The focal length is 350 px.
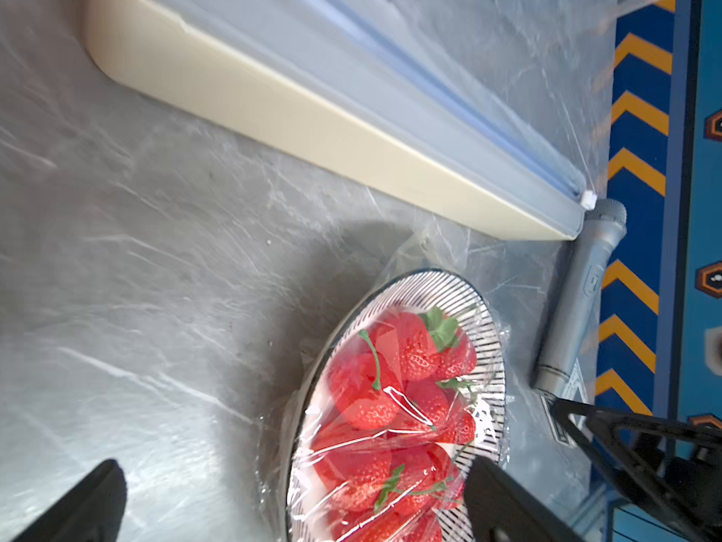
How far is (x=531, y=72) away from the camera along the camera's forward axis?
401 mm

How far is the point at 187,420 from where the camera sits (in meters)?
0.155

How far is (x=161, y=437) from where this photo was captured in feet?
0.482

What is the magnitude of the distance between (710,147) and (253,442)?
707 mm

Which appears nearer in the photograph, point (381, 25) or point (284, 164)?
point (381, 25)

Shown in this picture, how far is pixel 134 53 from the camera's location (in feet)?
0.356

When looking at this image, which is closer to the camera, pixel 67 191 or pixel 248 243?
pixel 67 191

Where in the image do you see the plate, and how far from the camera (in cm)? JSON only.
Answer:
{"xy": [444, 289], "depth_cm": 23.1}

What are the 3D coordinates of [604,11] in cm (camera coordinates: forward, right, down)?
(55.1, 32.0, -32.8)

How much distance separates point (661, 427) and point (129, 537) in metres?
0.301

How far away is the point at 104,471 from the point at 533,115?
1.486ft

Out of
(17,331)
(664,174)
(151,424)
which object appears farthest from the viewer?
(664,174)

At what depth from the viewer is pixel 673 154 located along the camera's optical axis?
60.6 centimetres

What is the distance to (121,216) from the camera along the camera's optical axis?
0.436 ft

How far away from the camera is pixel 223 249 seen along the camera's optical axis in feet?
0.545

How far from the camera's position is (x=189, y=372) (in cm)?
15.5

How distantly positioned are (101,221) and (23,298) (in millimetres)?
38

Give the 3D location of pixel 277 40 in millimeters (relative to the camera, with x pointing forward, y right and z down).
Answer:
(113, -28, -70)

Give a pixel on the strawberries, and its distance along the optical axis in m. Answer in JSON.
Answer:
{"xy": [410, 344], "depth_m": 0.208}
